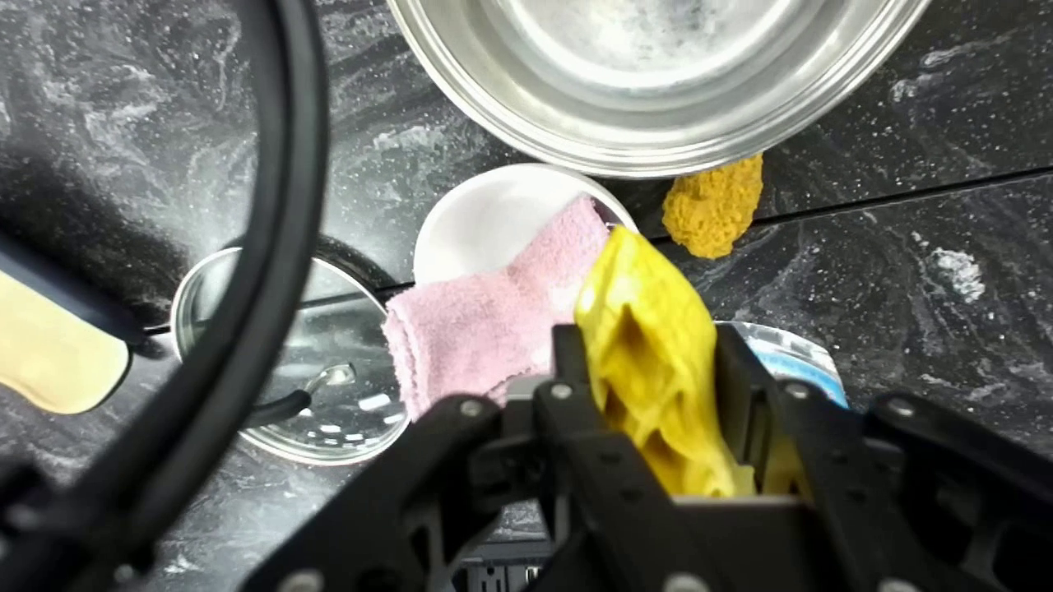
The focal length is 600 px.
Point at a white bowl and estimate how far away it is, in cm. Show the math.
Position in the image: (495, 210)
Edge pixels: (417, 240), (605, 189)
Span in pixels = √((605 - 417)² + (240 - 189)²) = 195 px
True span ≈ 9.9 cm
Distance = focal length × true span / span in pixels = 600 × 9.9 / 195 = 30.5 cm
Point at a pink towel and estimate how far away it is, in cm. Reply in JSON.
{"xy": [470, 323], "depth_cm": 30.2}
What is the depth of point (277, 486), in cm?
47.2
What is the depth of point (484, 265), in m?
0.34
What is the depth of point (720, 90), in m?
0.27
